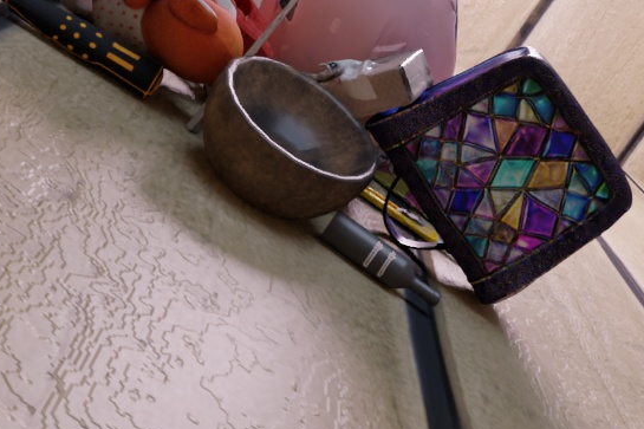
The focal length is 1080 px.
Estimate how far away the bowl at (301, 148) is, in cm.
95.8
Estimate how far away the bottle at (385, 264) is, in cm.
93.6
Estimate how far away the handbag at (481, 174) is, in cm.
105.7
